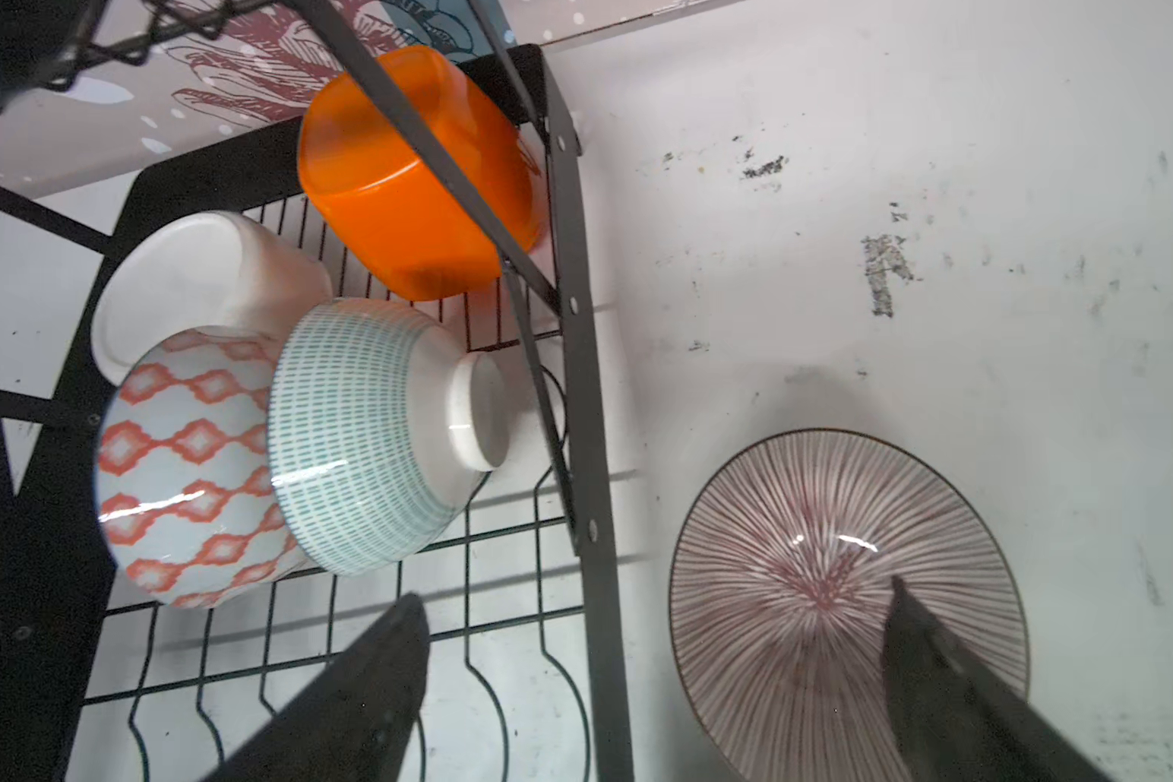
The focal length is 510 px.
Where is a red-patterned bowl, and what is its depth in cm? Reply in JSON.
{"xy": [824, 512], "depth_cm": 21.5}
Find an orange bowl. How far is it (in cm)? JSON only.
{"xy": [374, 189], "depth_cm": 23.5}
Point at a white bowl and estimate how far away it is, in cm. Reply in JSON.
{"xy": [212, 271], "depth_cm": 27.2}
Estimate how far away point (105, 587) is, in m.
0.271
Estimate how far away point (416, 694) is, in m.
0.089
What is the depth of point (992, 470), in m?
0.230
